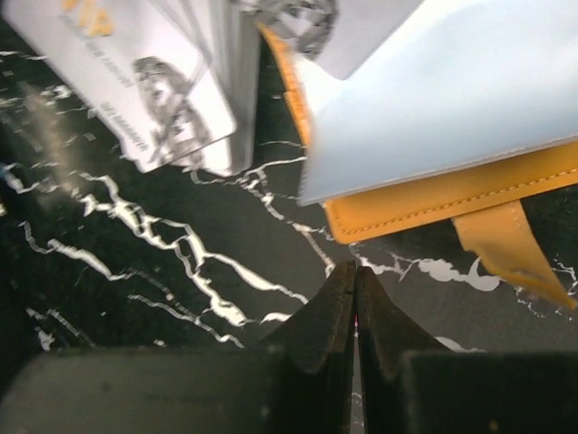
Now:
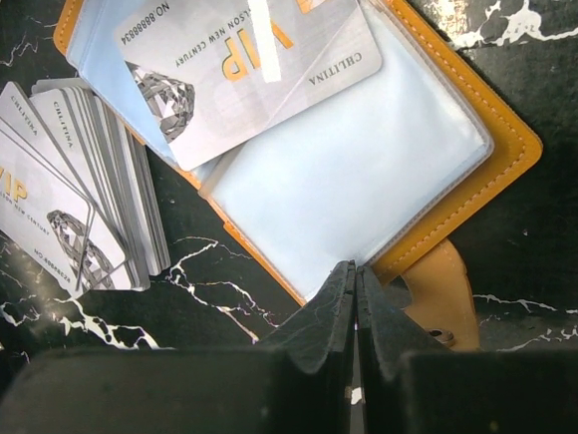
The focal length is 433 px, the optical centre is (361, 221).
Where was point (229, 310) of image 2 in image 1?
[308, 231]
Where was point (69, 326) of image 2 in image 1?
[91, 207]
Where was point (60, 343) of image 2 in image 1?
[75, 223]
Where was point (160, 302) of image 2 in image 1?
[221, 205]
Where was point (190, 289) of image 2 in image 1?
[266, 199]
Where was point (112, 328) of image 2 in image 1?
[148, 220]
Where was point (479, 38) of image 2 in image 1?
out of view
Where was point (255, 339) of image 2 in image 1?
[330, 267]
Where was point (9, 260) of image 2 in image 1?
[29, 117]
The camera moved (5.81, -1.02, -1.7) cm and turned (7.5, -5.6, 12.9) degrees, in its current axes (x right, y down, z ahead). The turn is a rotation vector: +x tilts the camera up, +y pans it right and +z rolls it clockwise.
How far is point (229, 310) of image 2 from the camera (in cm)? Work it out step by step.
In image 1: (308, 231)
Lens distortion: small
Without the rotation = (308, 231) rotated by (-7.5, 5.6, -12.9) degrees = (360, 294)
Parallax in x = 360 - 229 = 131 px
Pixels from centre = 360 - 361 = -1 px
Depth = (focal length * move right - pixels from centre * move ahead) / parallax = (433 * 5.81 - (-1) * (-1.7)) / 131 = (2515.73 - 1.7) / 131 = 2514.03 / 131 = 19.2 cm
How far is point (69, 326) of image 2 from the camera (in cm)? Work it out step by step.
In image 1: (91, 207)
Lens distortion: small
Without the rotation = (91, 207) rotated by (-7.5, 5.6, -12.9) degrees = (153, 316)
Parallax in x = 153 - 69 = 84 px
Pixels from centre = 153 - 361 = -208 px
Depth = (focal length * move right - pixels from centre * move ahead) / parallax = (433 * 5.81 - (-208) * (-1.7)) / 84 = (2515.73 - 353.6) / 84 = 2162.13 / 84 = 25.7 cm
